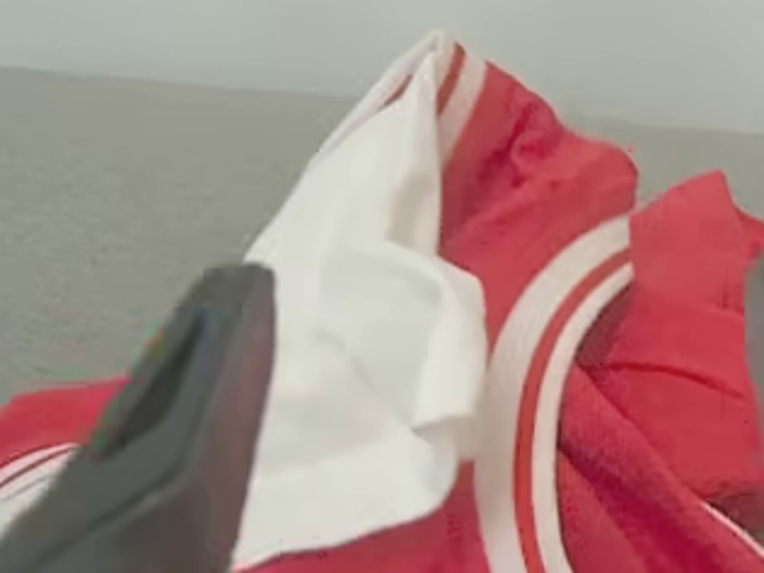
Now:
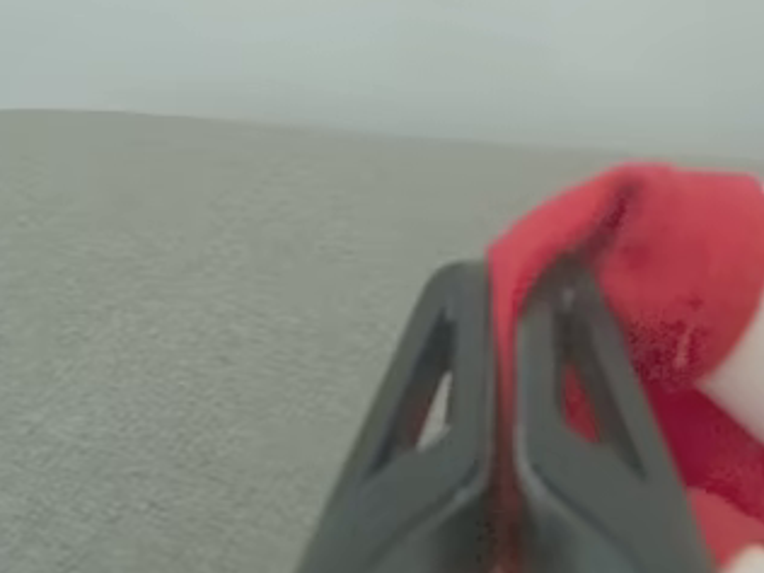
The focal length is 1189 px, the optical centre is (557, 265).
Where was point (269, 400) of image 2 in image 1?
[135, 295]
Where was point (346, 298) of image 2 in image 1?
[200, 217]
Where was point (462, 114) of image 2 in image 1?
[301, 76]
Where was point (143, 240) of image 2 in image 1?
[11, 170]
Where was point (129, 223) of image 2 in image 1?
out of view
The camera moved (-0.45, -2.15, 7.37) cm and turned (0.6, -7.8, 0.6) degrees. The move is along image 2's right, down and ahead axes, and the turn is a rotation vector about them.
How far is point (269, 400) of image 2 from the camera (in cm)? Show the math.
Same point in image 1: (135, 295)
Lens distortion: small
Without the rotation = (135, 295) rotated by (-0.6, 7.8, -0.6) degrees = (310, 310)
Shift in y = 310 - 400 = -90 px
Pixels from centre = 310 - 265 = 45 px
Depth = (focal length * move down - pixels from centre * move ahead) / shift = (1189 * (-2.15) - 45 * 7.37) / (-90) = (-2556.35 - 331.65) / (-90) = -2888 / (-90) = 32.1 cm
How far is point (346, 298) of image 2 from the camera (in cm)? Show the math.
Same point in image 1: (200, 217)
Lens distortion: small
Without the rotation = (200, 217) rotated by (-0.6, 7.8, -0.6) degrees = (370, 234)
Shift in y = 234 - 298 = -64 px
Pixels from centre = 234 - 265 = -31 px
Depth = (focal length * move down - pixels from centre * move ahead) / shift = (1189 * (-2.15) - (-31) * 7.37) / (-64) = (-2556.35 - (-228.47)) / (-64) = -2327.88 / (-64) = 36.4 cm
